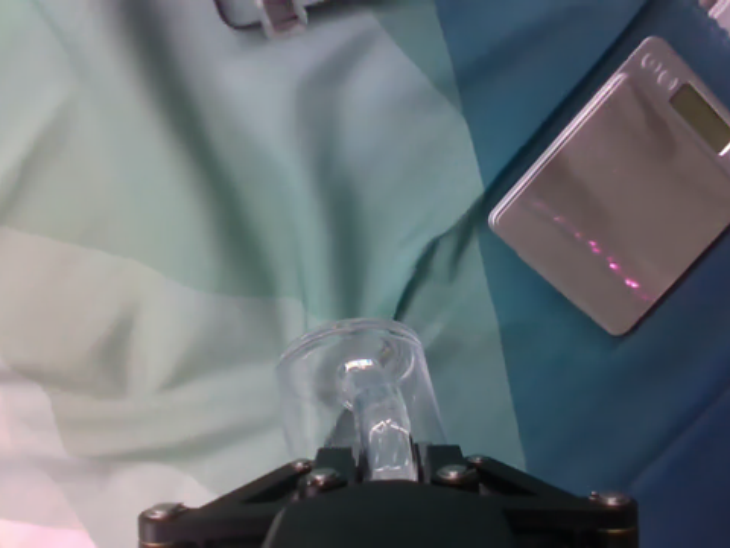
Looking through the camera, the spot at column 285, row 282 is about 14.3 inches away.
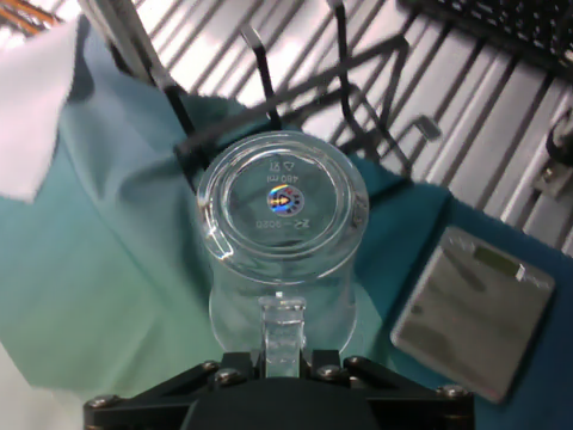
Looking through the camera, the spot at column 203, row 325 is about 19.3 inches away.
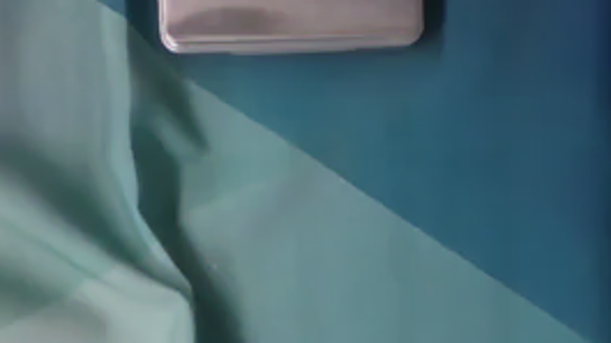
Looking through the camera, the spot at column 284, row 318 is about 16.6 inches away.
